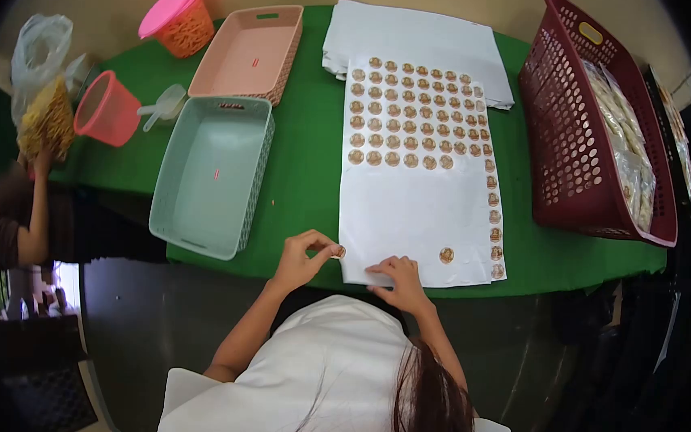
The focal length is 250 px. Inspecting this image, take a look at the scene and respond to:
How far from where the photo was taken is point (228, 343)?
312 mm

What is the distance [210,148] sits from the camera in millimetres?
508

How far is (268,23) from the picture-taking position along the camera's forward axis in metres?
0.51

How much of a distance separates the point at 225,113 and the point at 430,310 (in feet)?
1.91

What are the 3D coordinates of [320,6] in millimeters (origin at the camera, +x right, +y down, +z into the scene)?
(-65, -589, 514)

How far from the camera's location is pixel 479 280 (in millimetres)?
431

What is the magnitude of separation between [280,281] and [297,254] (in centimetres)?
4.8

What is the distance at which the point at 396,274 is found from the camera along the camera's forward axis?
0.43m

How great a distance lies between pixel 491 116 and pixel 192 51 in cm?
89.5

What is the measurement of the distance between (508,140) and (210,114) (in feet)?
2.35

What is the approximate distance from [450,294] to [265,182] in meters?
0.45

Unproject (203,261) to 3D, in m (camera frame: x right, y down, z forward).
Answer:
(-0.309, 0.104, 0.476)

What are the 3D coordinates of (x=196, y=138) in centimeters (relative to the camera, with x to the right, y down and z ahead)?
(-35.1, -17.8, 48.7)

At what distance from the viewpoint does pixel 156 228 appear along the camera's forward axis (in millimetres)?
410

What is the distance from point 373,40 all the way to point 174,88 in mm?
535

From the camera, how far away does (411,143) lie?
49.5cm

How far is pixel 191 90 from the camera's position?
0.44 m

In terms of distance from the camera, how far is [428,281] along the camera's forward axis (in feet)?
1.49
